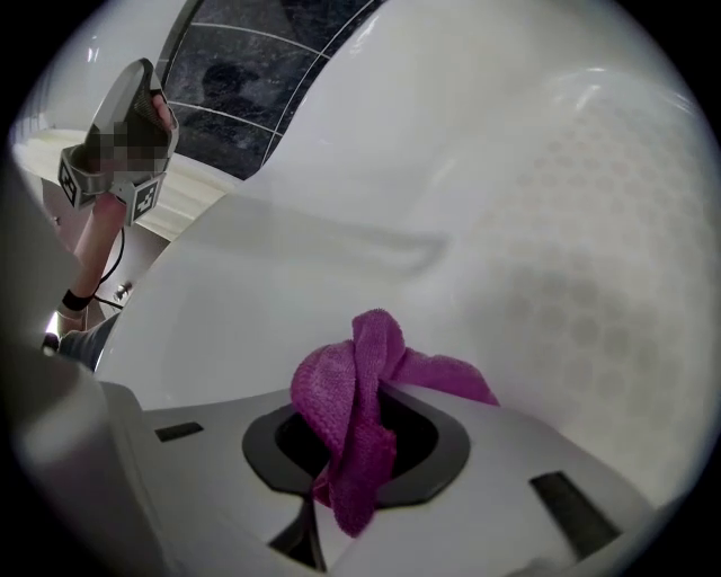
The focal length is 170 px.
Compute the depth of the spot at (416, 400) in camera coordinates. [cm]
approximately 7.2 cm

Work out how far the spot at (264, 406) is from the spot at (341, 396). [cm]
approximately 3.8 cm

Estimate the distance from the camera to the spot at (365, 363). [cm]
approximately 9.6 cm

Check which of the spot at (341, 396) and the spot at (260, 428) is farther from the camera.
the spot at (341, 396)

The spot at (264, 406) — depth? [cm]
approximately 6.3 cm

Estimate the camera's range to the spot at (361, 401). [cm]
approximately 8.6 cm

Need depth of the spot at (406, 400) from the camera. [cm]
approximately 7.2 cm

